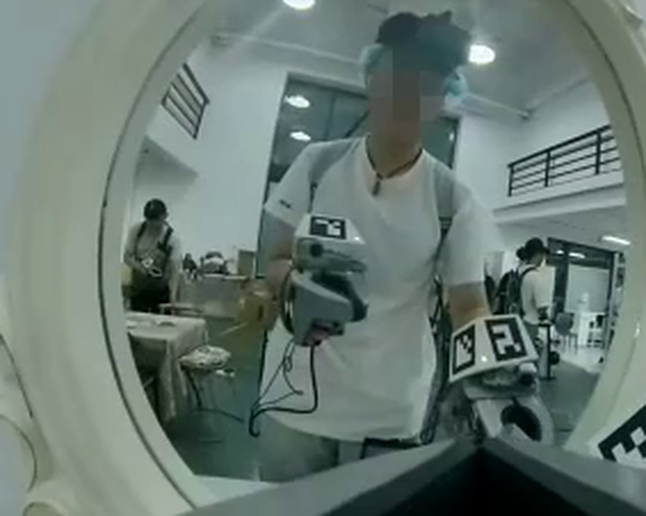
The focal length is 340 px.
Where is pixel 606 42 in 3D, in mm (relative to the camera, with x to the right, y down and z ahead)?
(246, -221, 225)

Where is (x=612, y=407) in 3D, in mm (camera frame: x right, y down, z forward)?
(275, 155, 240)

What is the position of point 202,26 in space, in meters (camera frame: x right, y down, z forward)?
(-0.097, -0.161, 0.238)

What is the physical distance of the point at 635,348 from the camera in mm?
239

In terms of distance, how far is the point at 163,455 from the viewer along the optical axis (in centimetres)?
24.7

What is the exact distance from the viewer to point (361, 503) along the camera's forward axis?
70 millimetres

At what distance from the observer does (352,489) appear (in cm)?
7.7

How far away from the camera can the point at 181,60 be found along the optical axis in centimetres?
24.4

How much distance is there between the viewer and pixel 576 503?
50 millimetres

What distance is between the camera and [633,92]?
224 mm

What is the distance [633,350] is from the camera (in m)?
0.240

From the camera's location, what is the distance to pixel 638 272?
25.0 centimetres
